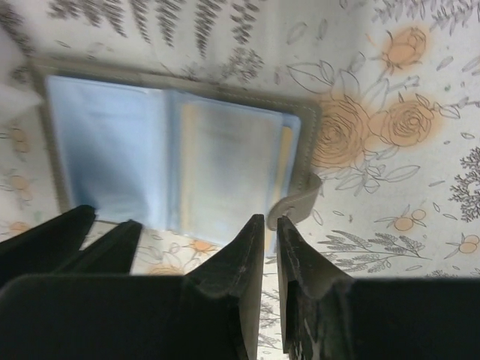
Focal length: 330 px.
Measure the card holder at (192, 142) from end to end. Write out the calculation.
Actual size ≈ 17.4 cm
Opposite edges: (45, 135), (319, 181)
Apparent size = √((319 − 45)² + (181 − 135)²) = 278 px
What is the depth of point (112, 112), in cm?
17.6
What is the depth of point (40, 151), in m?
0.208
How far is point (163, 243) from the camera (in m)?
0.234
